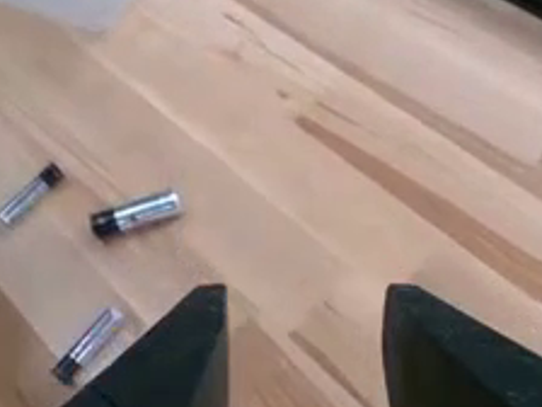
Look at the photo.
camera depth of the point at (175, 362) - 8.0 cm
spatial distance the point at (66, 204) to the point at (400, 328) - 36.6 cm
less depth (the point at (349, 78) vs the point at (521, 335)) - the point at (521, 335)
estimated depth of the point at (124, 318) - 39.6 cm
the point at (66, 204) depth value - 44.0 cm
